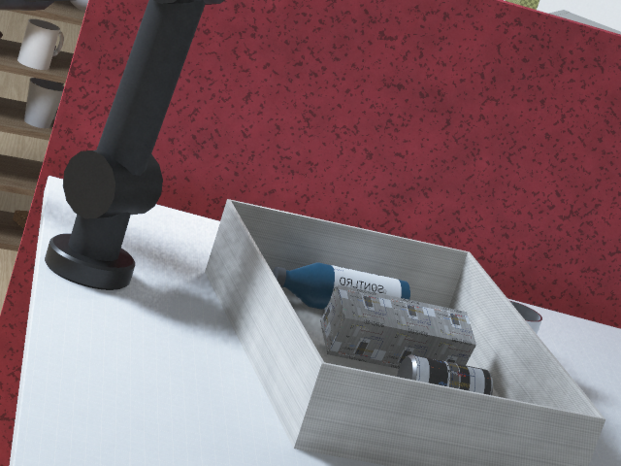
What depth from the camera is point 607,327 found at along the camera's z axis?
368.2 centimetres

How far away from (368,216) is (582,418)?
2.977 ft

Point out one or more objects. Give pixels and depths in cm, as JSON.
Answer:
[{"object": "box", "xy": [393, 329], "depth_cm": 312.0}]

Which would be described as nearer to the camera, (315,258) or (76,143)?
(315,258)

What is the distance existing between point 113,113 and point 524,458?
29.48 inches

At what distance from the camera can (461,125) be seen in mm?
3650

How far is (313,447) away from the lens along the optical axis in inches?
109.57

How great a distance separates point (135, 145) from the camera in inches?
120.65

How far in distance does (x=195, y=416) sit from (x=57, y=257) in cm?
43.8

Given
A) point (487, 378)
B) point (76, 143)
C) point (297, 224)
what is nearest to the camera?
point (487, 378)

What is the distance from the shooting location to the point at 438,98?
3.632 meters

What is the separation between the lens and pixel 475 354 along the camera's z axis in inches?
129.81

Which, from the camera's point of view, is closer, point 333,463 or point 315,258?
point 333,463

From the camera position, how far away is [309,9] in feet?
11.705

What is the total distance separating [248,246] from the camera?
3.135 meters

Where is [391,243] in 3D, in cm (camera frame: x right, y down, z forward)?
(12.4, 1.6, 337.1)

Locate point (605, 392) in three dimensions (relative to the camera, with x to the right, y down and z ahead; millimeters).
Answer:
(451, 244, 3359)

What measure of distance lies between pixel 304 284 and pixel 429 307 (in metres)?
0.201
